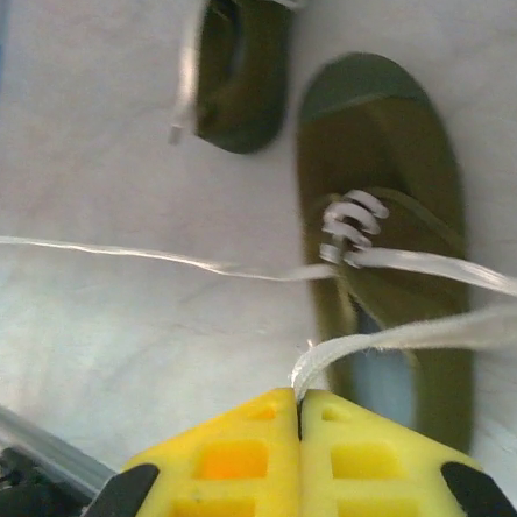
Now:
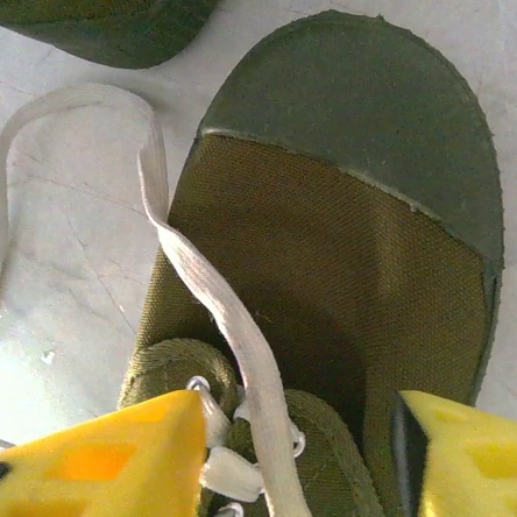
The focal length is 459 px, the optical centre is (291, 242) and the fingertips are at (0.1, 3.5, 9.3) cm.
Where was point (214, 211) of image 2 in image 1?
[311, 156]
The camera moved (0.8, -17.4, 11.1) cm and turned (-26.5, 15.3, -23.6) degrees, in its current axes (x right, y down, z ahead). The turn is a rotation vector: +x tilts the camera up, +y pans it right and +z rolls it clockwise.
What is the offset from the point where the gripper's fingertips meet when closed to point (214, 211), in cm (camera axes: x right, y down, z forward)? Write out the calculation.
In image 1: (311, 156)
Lens distortion: small
Corrected for the turn = (311, 156) rotated by (26.5, -15.3, 23.6) degrees = (271, -111)
Parallax in y = -111 - 211 = -322 px
Pixels from centre = -111 - 242 = -353 px
Depth = (focal length · move down - pixels from centre · move ahead) / parallax = (459 · (-17.4) - (-353) · 11.1) / (-322) = (-7986.6 - (-3918.3)) / (-322) = -4068.3 / (-322) = 12.6 cm
Right of the camera = (x - centre x) · depth / focal length = (214 - 291) · 12.6 / 459 = -2.1 cm
Down from the camera = (y - centre y) · depth / focal length = (211 - 242) · 12.6 / 459 = -0.9 cm
Offset = (right, down, depth) - fingertips = (-2.1, -0.9, 12.6) - (0.1, 3.5, 9.3) = (-2.2, -4.4, 3.3) cm
Between the fingers? no
